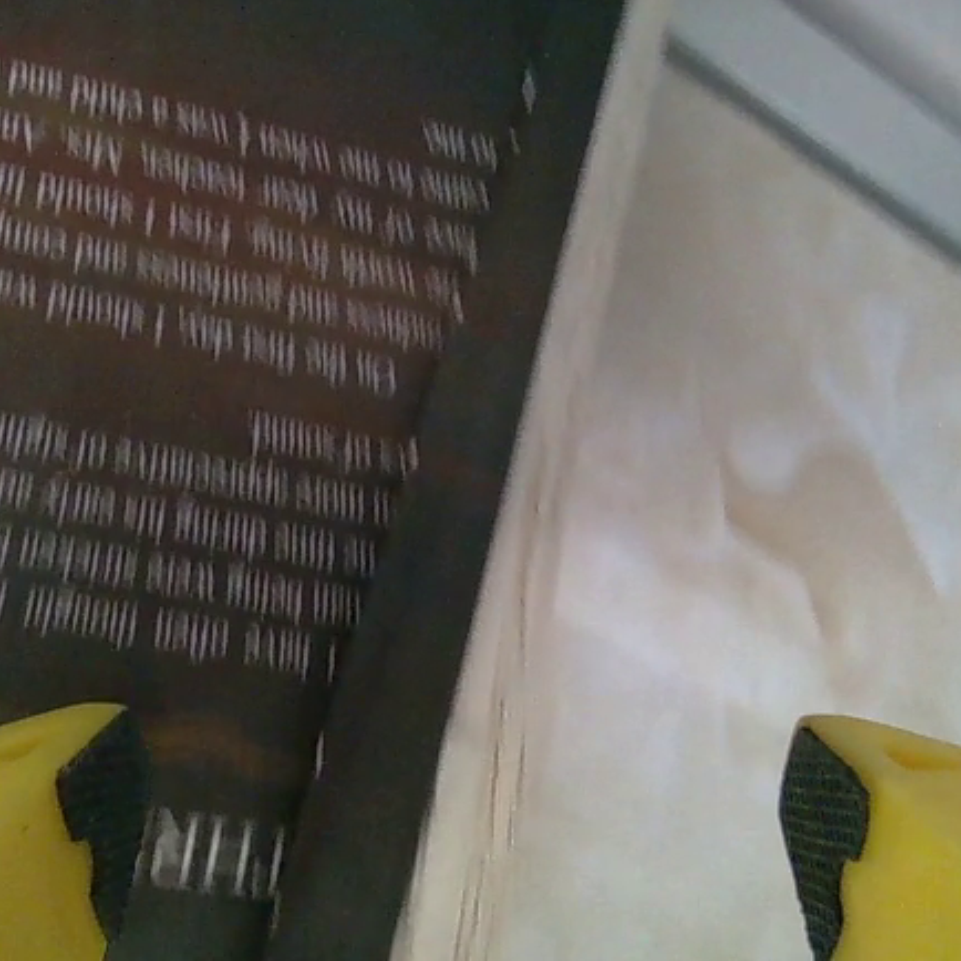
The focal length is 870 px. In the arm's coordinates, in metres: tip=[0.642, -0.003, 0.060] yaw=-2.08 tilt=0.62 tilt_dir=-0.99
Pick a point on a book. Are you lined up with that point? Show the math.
Book: pixel (169, 202)
Spot straight below the gripper: (426, 723)
Gap right in the image ≈ -0.032 m
Gap up in the image ≈ 0.064 m
Image right, in the arm's axes = (cos(yaw), sin(yaw)) = (cos(-2.08), sin(-2.08)) = (-0.487, -0.873)
Image up, in the arm's axes = (-sin(yaw), cos(yaw)) = (0.873, -0.487)
Move = gap right × image right + gap up × image up = -0.032 × (-0.487, -0.873) + 0.064 × (0.873, -0.487) = (0.071, -0.003) m
New position = tip + move = (0.642, -0.003) + (0.071, -0.003) = (0.713, -0.006) m
Length of the move = √(0.071² + (-0.003)²) = 0.071 m
Lined up (within 0.02 m)? 0.071 ≥ 0.02, so no
